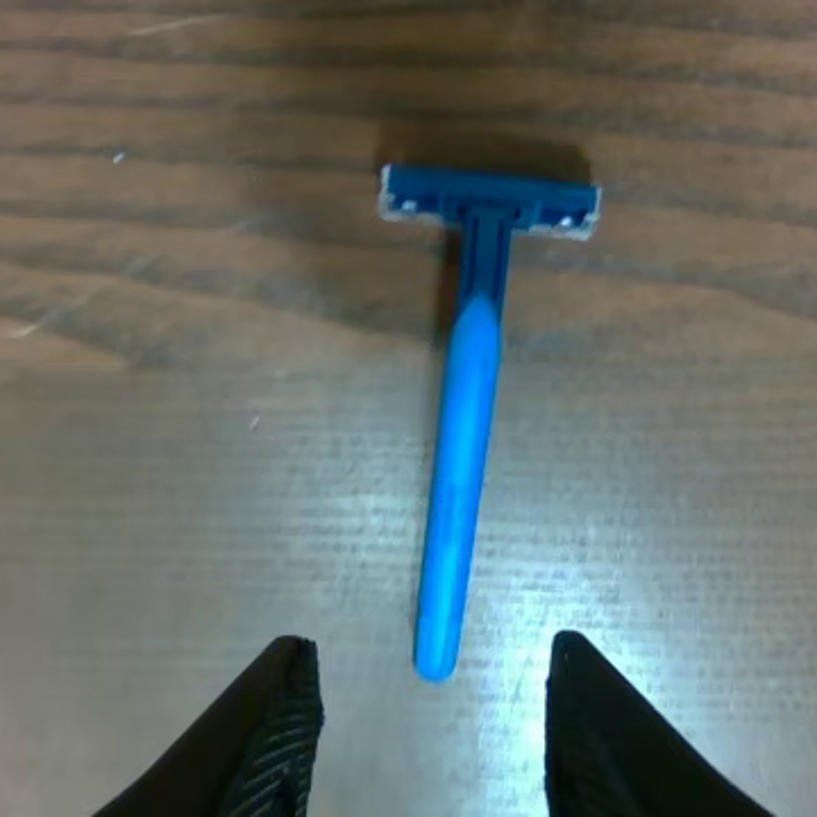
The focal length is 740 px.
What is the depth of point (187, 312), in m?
0.16
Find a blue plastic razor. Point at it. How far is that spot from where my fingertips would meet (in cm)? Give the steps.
Where the fingertips would meet: pixel (406, 670), depth ≈ 9.5 cm
Blue plastic razor: pixel (493, 205), depth ≈ 14.0 cm
Ahead = object depth − fingertip depth = 14.0 − 9.5 = 4.5 cm
Right of the fingertips ≈ 1.6 cm
Down from the fingertips ≈ -7.2 cm
Total distance = √(ahead² + right² + down²) = √(4.5² + 1.6² + (-7.2)²) = 8.6 cm
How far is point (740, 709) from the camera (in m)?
0.18
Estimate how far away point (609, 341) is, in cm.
15.7
